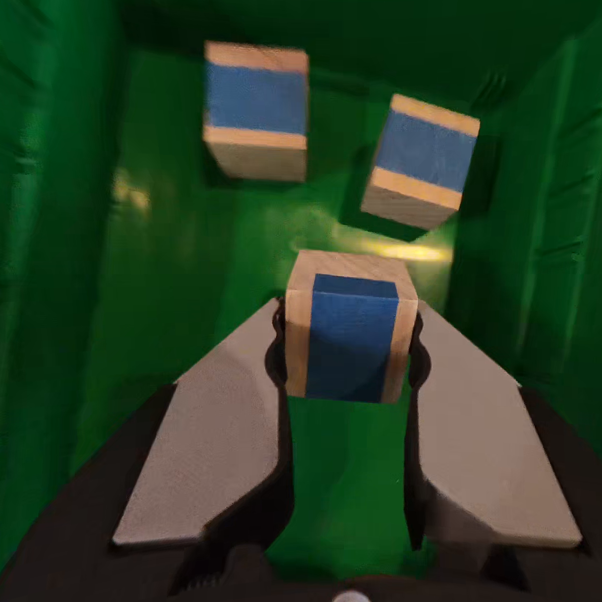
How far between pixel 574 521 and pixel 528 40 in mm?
185

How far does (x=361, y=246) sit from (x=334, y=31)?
93 millimetres

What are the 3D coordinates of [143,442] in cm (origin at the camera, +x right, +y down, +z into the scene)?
(-2.9, 2.8, 8.0)

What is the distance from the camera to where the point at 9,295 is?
0.159m

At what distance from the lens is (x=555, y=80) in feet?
0.532

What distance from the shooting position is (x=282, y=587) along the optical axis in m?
0.050

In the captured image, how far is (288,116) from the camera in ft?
0.562

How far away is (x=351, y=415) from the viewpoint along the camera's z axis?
20.1cm

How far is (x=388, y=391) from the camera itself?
124 millimetres

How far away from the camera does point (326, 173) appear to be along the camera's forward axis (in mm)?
210

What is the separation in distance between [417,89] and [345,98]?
36 mm

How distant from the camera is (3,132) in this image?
0.498 feet

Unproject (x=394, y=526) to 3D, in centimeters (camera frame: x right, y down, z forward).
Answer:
(5.1, 12.1, 19.6)

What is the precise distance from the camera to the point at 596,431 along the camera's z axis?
107 millimetres

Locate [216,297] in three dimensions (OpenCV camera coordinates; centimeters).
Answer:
(-3.9, 0.0, 20.8)

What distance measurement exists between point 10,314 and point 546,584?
0.180m
